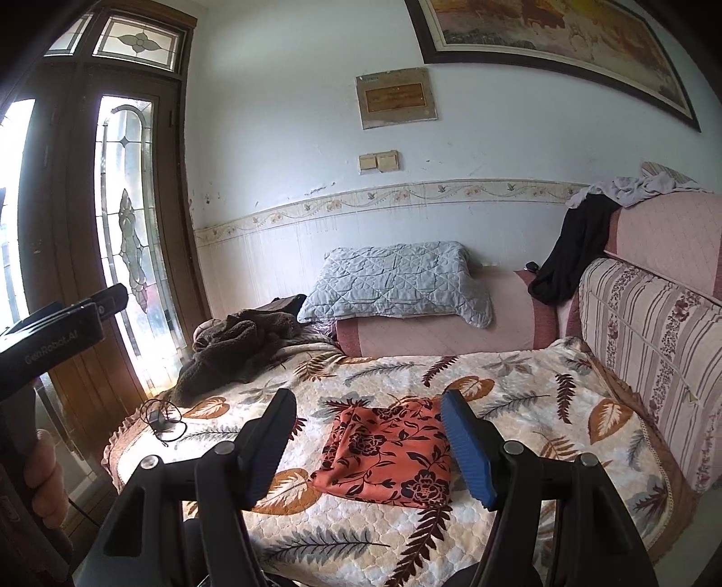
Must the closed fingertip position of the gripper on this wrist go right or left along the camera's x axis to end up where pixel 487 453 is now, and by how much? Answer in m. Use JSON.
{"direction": "right", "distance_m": 0.038}

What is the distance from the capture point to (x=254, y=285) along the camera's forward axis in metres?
1.376

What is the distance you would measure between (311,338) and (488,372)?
0.633m

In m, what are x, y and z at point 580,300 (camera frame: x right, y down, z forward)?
(0.717, -0.059, 0.721)

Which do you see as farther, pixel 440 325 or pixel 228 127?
pixel 228 127

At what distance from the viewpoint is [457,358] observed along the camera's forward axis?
85.1 centimetres

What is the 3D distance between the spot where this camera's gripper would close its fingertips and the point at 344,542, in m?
0.379

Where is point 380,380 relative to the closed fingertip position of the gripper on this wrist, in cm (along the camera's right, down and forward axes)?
(4.1, 14.5, 65.7)

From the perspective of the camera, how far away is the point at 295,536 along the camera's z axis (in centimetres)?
34.3

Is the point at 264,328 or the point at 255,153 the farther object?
the point at 255,153

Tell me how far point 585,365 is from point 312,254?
1.185 meters

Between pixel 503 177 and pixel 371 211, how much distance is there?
1.943 feet

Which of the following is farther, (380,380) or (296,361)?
(296,361)

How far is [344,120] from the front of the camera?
992 mm

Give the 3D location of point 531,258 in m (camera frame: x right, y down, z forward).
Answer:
(0.712, -0.258, 1.018)

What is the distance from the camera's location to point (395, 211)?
1.096 m

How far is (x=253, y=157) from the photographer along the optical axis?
1.129 meters

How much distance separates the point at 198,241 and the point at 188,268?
16.4 centimetres

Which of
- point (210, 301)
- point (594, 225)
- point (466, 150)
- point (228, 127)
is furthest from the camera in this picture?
point (210, 301)

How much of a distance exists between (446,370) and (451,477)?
39.3 centimetres

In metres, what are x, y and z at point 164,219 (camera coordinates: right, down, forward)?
(-1.018, -0.498, 1.055)

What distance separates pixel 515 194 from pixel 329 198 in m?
0.805

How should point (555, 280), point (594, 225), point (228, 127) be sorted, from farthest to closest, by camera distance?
point (228, 127) → point (555, 280) → point (594, 225)

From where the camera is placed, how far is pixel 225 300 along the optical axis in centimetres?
145.7

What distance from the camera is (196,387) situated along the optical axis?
0.733 meters

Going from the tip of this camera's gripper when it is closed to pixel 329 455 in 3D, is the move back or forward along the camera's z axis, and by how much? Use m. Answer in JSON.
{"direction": "forward", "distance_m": 0.338}

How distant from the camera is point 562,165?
83.7 cm
